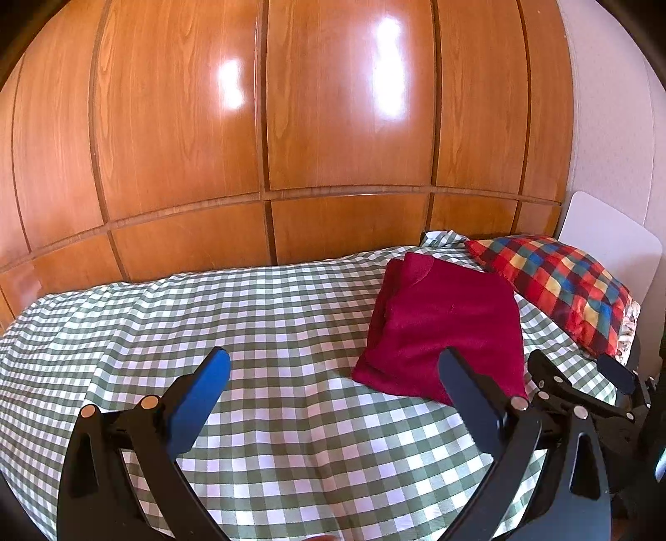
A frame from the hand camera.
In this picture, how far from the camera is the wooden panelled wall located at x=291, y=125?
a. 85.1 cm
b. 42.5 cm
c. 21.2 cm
b
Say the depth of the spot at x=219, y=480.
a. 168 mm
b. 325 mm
a
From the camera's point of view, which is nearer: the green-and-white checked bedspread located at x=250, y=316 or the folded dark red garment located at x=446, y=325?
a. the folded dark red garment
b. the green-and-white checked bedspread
a
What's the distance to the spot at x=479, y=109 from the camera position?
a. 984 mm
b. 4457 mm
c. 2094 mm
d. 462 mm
d
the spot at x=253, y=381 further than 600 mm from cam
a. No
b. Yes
a
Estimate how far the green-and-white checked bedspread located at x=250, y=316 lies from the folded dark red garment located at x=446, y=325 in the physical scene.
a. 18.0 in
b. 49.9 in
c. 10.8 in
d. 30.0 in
c
